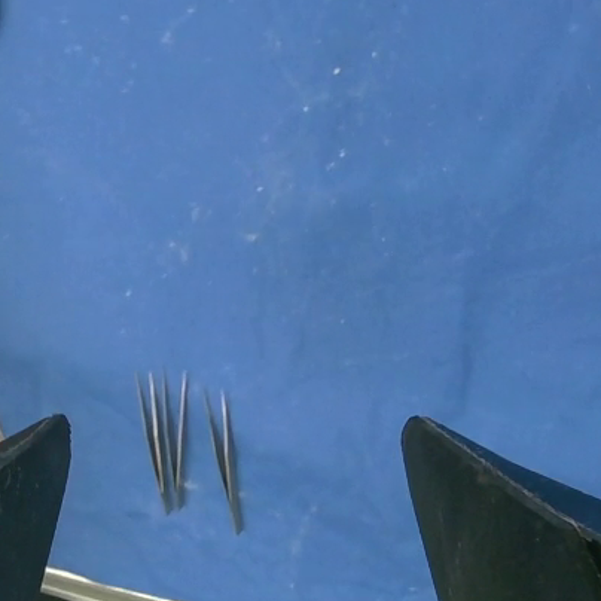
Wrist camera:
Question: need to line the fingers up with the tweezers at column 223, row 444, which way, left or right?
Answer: I'd say left.

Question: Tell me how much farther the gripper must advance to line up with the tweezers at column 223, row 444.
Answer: 138 millimeters more.

